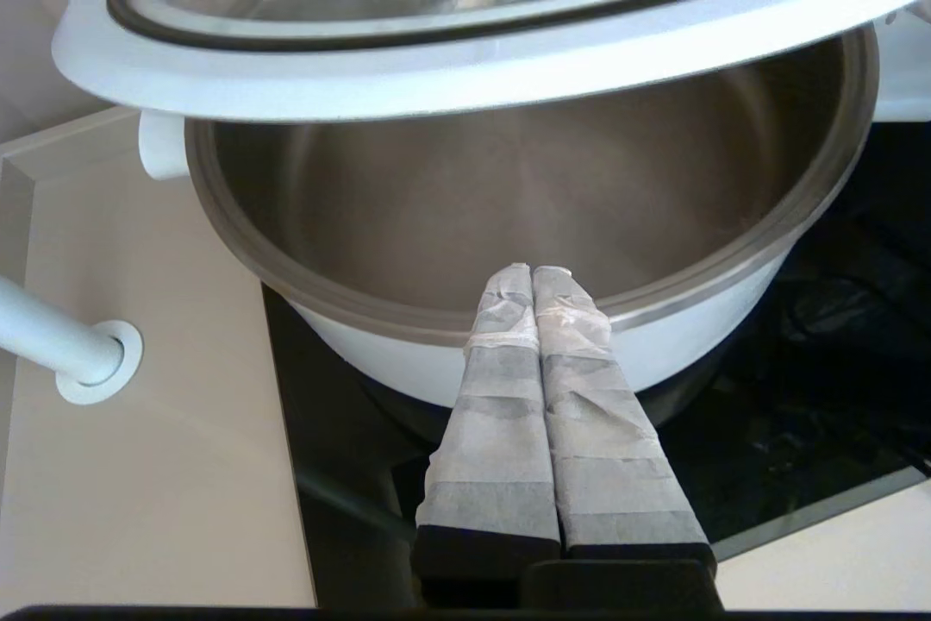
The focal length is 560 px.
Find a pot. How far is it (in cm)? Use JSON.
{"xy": [359, 186], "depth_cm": 36.0}
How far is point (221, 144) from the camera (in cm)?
26.6
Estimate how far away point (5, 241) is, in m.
0.39
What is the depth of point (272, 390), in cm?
32.6
